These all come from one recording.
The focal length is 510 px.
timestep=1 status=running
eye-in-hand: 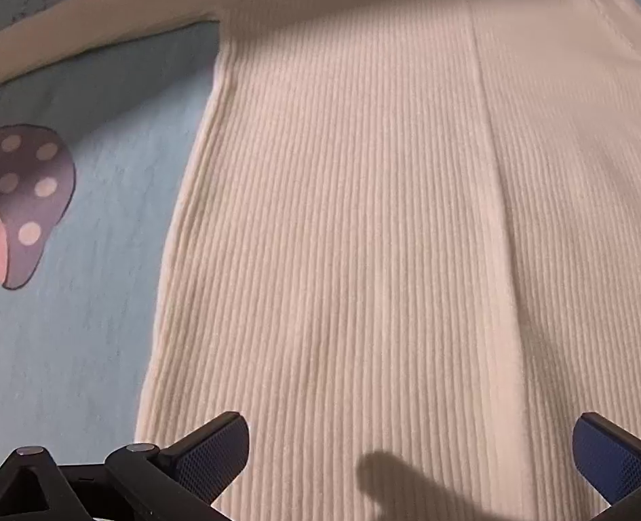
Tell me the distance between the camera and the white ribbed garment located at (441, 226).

Somewhere near 0.245 meters.

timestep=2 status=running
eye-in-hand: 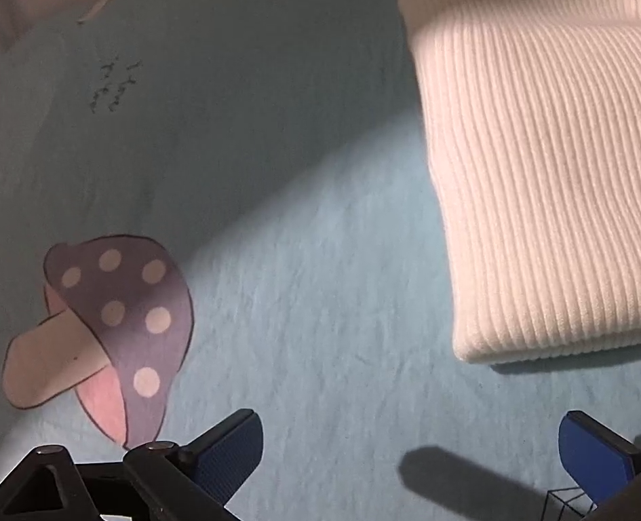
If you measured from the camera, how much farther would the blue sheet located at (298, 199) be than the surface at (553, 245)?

The blue sheet located at (298, 199) sits 0.091 meters further back.

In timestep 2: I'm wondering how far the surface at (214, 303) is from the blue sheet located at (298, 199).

I'd say 0.069 meters.

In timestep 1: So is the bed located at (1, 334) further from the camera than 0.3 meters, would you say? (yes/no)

no

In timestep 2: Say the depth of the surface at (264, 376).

I'd say 0.215 meters.

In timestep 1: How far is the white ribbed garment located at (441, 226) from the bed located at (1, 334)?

Close to 0.234 meters.

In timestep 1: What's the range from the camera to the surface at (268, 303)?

The camera is 0.224 meters from the surface at (268, 303).

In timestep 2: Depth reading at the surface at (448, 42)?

Somewhere near 0.228 meters.

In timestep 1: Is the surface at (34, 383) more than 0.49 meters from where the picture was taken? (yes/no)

no

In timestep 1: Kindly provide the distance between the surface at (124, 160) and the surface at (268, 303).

About 0.132 meters.

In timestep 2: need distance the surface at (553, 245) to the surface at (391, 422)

It's about 0.094 meters.

